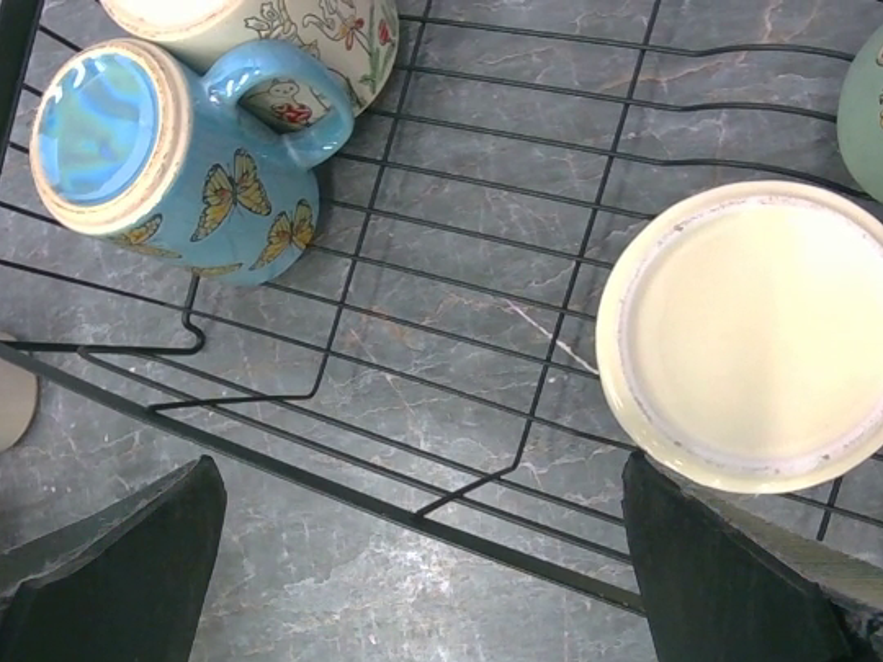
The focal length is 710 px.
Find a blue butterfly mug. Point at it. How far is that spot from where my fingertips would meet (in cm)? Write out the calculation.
Where the fingertips would meet: at (420, 474), depth ≈ 15.0 cm
Blue butterfly mug: at (169, 175), depth ≈ 28.0 cm
Forward = object depth − fingertip depth = 28.0 − 15.0 = 13.0 cm
Right of the fingertips ≈ -10.1 cm
Down from the fingertips ≈ -10.4 cm
Distance = √(forward² + right² + down²) = √(13.0² + (-10.1)² + (-10.4)²) = 19.5 cm
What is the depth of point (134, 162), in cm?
27.9
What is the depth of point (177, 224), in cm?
29.9
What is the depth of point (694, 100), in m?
0.34
